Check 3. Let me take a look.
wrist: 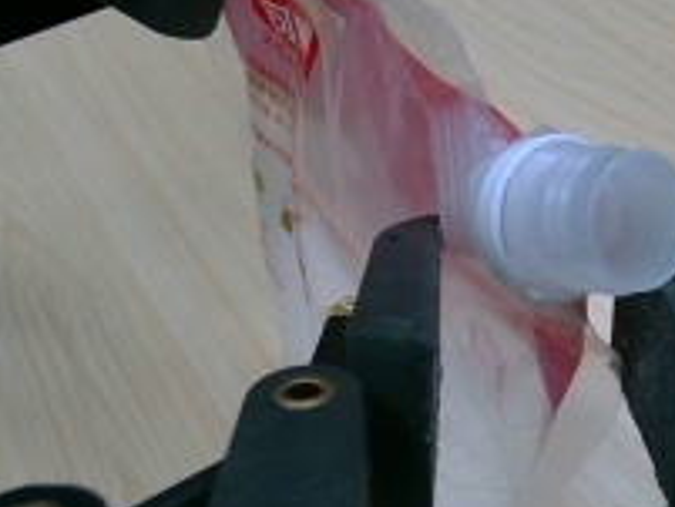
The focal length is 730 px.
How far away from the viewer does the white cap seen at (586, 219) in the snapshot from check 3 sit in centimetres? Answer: 7.3
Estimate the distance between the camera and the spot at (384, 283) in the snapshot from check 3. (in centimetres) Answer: 8.3
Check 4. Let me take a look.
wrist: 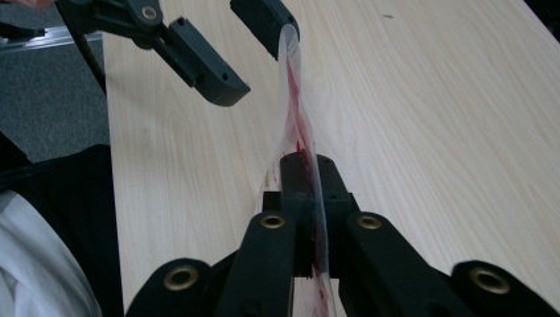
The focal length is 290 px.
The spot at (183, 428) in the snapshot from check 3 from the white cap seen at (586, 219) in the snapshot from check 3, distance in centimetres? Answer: 24.6
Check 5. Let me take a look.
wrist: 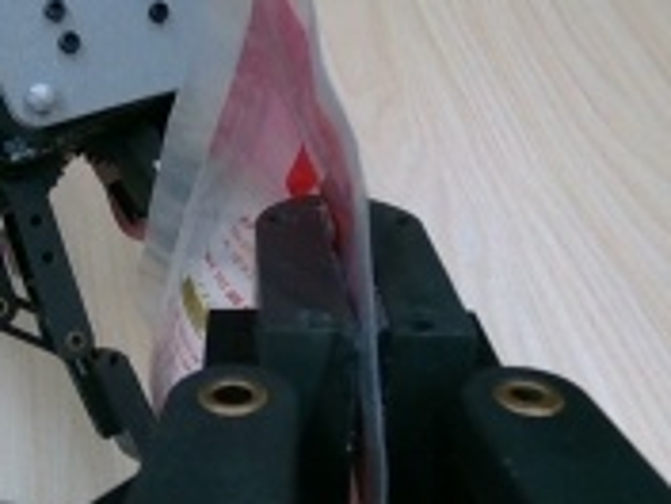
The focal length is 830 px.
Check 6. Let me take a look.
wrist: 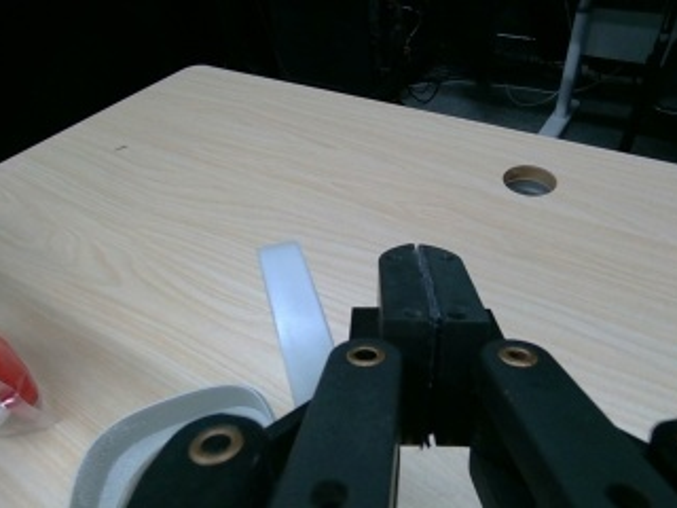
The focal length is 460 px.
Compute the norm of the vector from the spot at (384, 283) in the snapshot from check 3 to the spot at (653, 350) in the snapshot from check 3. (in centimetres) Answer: 3.2
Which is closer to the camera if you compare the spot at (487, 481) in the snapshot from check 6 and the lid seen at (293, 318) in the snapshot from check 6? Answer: spot at (487, 481) in the snapshot from check 6
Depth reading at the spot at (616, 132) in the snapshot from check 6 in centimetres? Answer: 148.4
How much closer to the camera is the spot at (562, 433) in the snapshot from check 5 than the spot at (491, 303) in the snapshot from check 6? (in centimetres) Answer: 25.8
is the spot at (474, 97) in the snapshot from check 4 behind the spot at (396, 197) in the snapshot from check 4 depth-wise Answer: Yes
